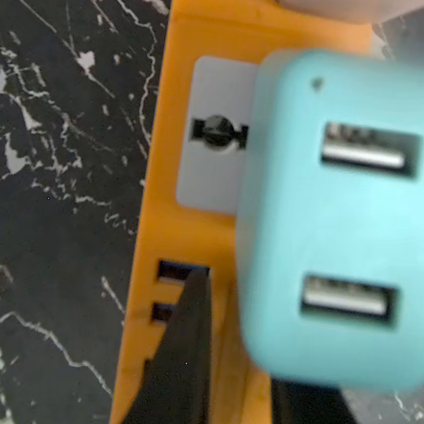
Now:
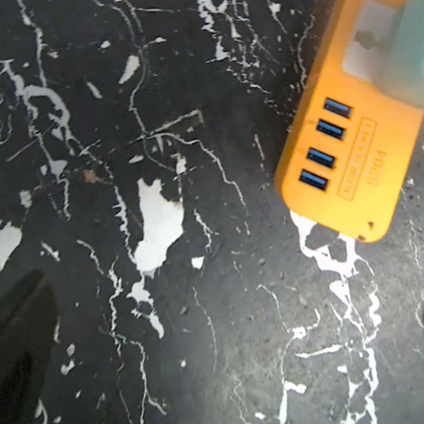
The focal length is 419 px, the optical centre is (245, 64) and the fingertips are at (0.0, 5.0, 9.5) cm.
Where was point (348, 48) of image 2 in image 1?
[183, 154]
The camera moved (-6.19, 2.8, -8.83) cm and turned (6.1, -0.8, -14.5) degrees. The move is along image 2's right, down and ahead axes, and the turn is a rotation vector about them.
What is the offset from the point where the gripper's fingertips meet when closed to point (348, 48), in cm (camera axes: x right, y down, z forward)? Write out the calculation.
In image 1: (183, 154)
Lens distortion: small
Corrected for the turn = (183, 154) rotated by (-6.1, 0.8, 14.5) degrees = (161, 183)
Disparity in x = 161 - 348 = -187 px
Pixels from centre = 161 - 245 = -84 px
Depth = (focal length · move right - pixels from centre · move ahead) / disparity = (419 · (-6.19) - (-84) · (-8.83)) / (-187) = (-2593.61 - 741.72) / (-187) = -3335.33 / (-187) = 17.8 cm
Right of the camera = (x - centre x) · depth / focal length = (348 - 245) · 17.8 / 419 = 4.4 cm
Down from the camera = (y - centre y) · depth / focal length = (48 - 64) · 17.8 / 419 = -0.7 cm
From the fingertips = (right, down, depth) - fingertips = (4.4, -0.7, 17.8) - (0.0, 5.0, 9.5) = (4.4, -5.7, 8.3) cm
Between the fingers? no
